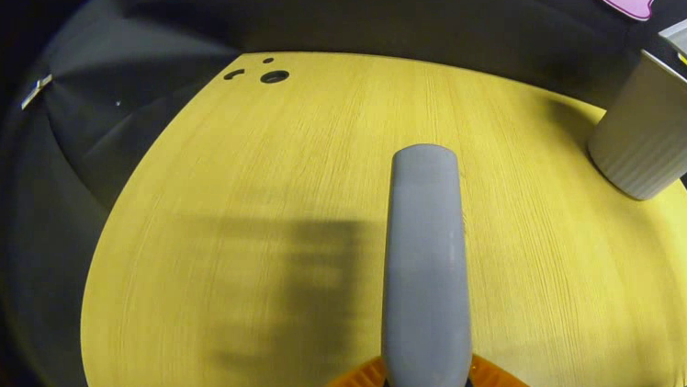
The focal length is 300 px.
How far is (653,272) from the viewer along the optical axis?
0.579 ft

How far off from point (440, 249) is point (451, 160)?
5.6cm

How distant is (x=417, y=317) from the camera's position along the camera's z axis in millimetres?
94

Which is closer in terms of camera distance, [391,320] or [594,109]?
[391,320]

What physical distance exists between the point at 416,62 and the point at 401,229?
436 mm

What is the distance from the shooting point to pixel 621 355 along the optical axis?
13.3 centimetres

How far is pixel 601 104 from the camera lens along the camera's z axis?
383 millimetres

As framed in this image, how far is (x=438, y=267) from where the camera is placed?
0.10 metres

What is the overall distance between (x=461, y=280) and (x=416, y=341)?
3.3 cm

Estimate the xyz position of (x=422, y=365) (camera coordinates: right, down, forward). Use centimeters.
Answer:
(2.3, 6.7, 8.3)

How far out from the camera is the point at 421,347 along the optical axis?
3.41 inches

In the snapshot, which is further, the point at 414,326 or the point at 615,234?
the point at 615,234

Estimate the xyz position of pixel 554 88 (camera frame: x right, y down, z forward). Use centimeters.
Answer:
(36.0, -23.4, 40.2)

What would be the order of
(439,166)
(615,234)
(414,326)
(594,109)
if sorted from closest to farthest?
(414,326), (439,166), (615,234), (594,109)

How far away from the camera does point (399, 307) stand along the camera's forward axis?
0.10 metres

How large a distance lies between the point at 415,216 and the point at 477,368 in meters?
0.08

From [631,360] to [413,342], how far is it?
258 mm

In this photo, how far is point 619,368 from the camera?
0.12 metres

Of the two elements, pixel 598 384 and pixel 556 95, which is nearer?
pixel 598 384

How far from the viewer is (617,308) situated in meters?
0.17

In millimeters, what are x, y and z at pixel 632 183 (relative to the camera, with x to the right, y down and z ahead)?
(355, -28, 236)

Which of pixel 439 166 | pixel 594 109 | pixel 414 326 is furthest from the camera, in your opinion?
pixel 594 109

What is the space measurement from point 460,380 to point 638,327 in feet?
0.84
